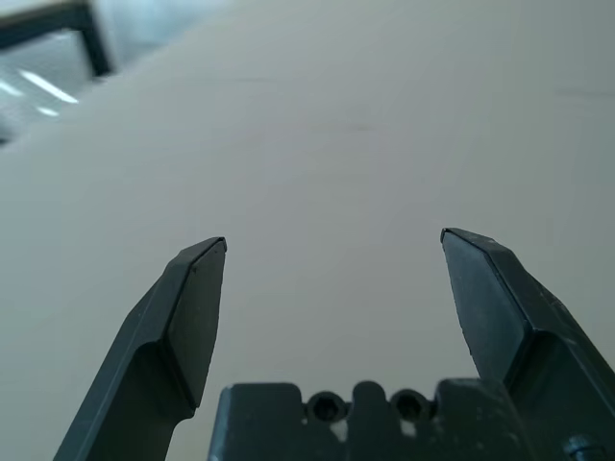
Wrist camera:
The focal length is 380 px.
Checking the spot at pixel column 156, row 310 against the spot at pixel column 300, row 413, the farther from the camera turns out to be the spot at pixel column 156, row 310.
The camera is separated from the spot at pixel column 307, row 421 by 0.06 m.
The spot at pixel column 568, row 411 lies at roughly 0.07 m from the camera.
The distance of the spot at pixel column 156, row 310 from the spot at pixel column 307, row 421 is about 0.04 m.
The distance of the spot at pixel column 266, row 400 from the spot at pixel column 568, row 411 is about 0.06 m.
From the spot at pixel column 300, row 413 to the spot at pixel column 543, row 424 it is 0.05 m.
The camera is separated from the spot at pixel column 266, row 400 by 0.06 m.
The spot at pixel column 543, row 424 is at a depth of 0.08 m.
